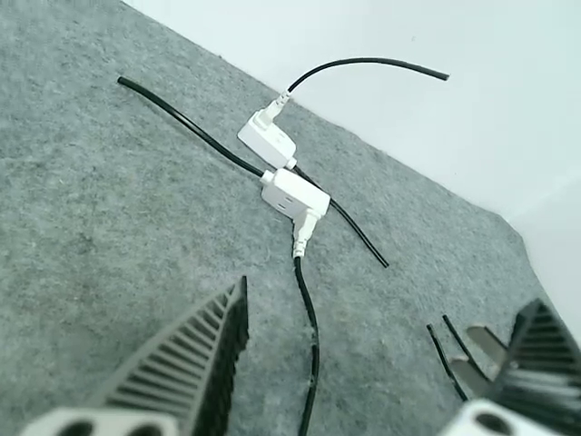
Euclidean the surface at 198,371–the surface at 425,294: 25 centimetres
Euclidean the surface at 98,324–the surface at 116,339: 1 centimetre
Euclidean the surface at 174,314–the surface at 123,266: 3 centimetres
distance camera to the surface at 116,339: 17 centimetres
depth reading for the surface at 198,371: 9 centimetres
